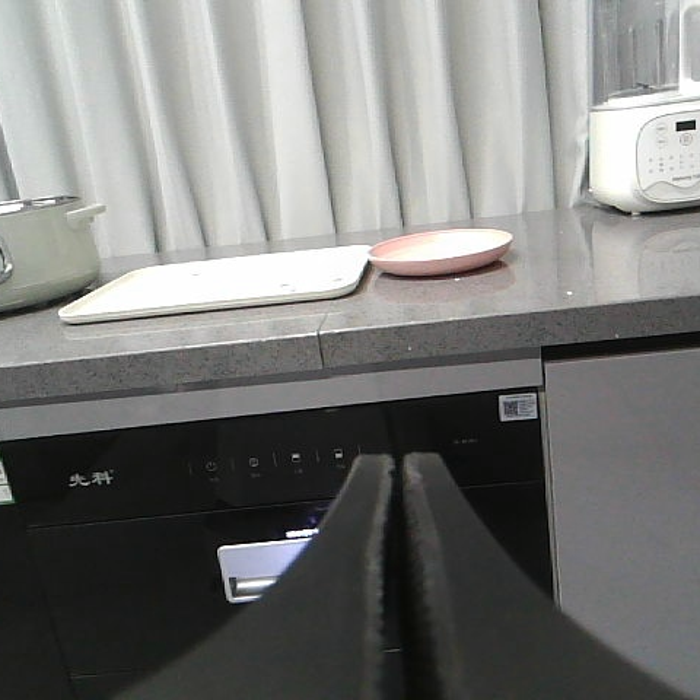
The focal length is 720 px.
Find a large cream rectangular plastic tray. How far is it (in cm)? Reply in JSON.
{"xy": [152, 288], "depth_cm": 104.1}
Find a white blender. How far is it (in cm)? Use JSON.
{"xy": [664, 149], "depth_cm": 109.5}
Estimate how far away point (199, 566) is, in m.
0.851
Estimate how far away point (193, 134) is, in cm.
134.0
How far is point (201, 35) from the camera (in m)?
1.270
